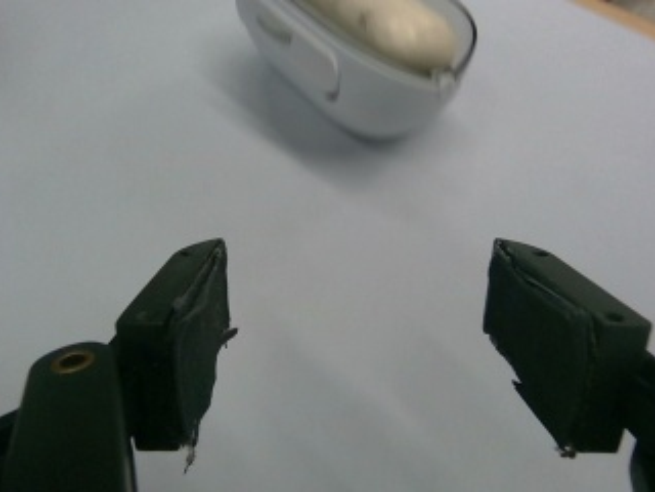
From the lens, the point at x=93, y=255 is about 19.8 cm away.
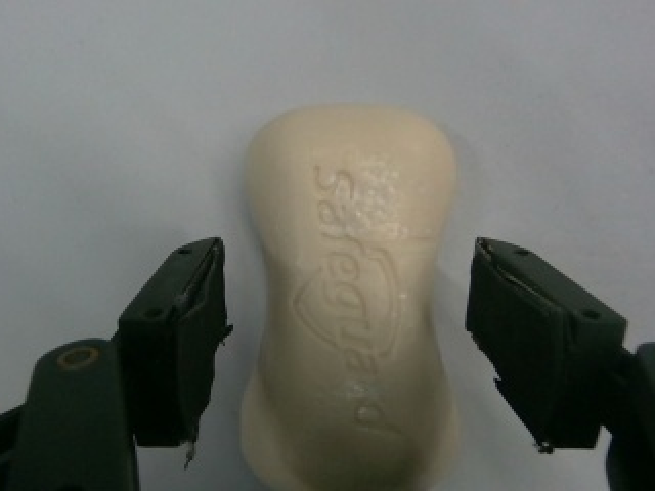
From the lens, the point at x=41, y=273 is about 12.3 cm away.
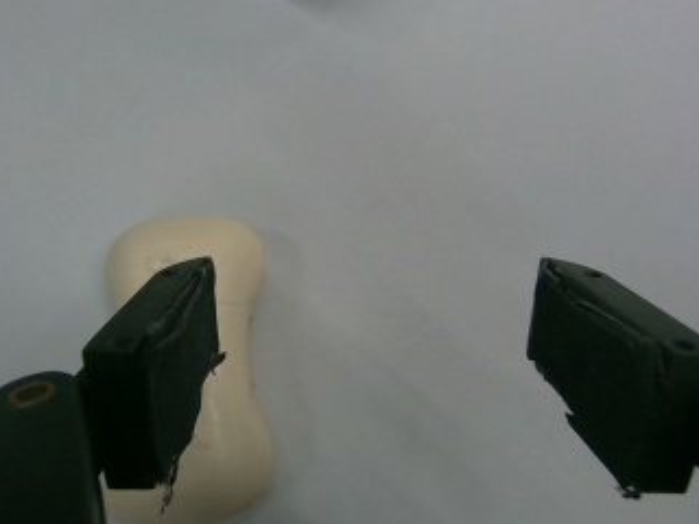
From the lens, the soap at x=237, y=420 is about 13.1 cm away.
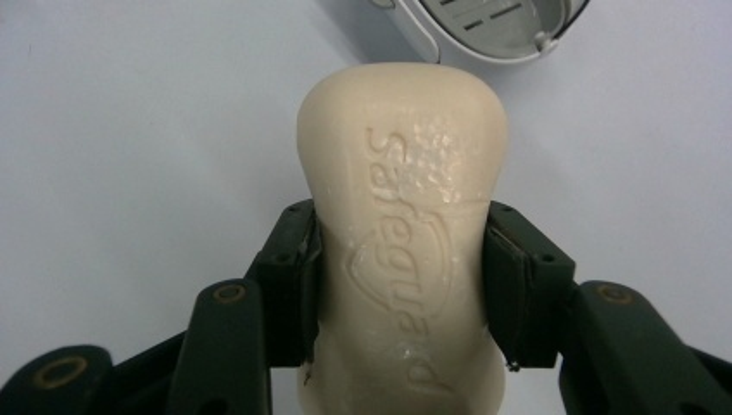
From the lens, the cream soap bar at x=401, y=215 is about 7.9 cm away.
